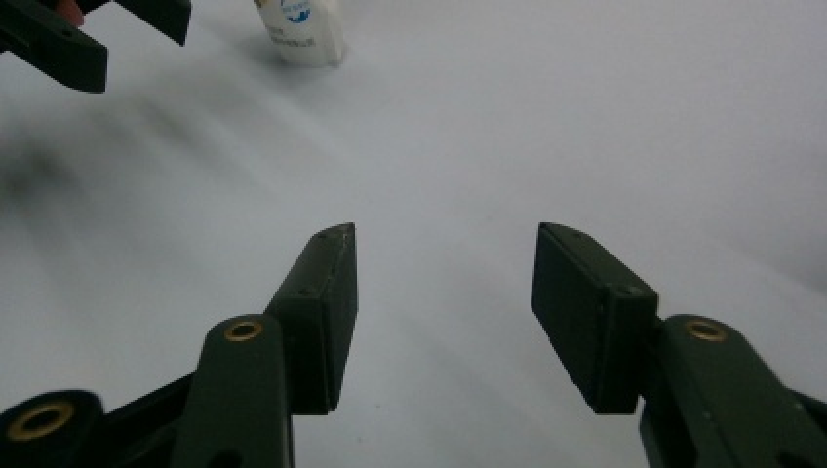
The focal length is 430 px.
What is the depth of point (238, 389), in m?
0.056
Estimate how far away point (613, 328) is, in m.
0.072
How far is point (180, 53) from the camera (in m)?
0.342
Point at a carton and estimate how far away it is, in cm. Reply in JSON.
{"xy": [303, 30], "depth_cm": 27.4}
